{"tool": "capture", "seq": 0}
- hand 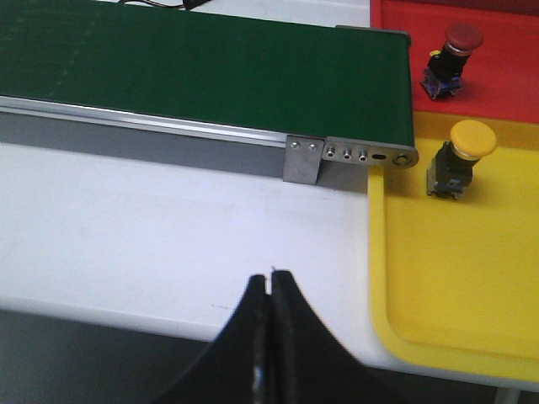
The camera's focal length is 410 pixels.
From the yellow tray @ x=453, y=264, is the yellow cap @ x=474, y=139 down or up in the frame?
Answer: up
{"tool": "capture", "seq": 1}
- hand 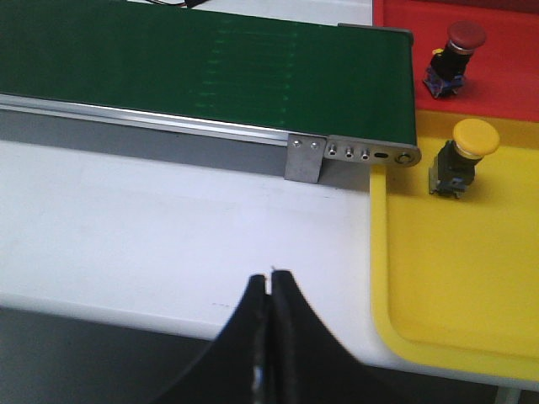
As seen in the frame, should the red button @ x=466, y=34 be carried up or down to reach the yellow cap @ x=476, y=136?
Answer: down
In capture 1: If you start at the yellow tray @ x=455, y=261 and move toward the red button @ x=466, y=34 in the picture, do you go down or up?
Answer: up
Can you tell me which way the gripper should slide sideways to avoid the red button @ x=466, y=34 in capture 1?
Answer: left
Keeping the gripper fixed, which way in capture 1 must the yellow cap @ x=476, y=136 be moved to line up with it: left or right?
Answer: left
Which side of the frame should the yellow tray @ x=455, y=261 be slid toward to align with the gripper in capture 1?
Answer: left
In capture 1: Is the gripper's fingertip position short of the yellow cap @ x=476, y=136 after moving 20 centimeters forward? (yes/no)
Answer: Yes
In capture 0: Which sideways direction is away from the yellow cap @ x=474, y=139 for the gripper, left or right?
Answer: left
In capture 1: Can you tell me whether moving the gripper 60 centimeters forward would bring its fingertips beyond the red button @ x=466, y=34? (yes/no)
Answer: Yes
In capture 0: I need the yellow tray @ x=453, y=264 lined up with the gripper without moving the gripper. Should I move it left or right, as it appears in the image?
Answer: left
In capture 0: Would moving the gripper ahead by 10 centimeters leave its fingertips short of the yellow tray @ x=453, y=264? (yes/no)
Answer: Yes
